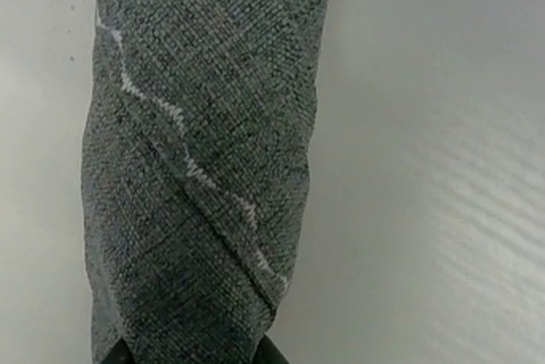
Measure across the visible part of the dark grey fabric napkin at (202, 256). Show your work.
Actual size ≈ 4.2 cm
Endpoints: (87, 250), (293, 262)
Size in the image = √((293 - 87)² + (262 - 250)²) = 206 px
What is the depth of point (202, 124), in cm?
11.1
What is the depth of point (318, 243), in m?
0.151
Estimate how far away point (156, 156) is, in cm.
11.3
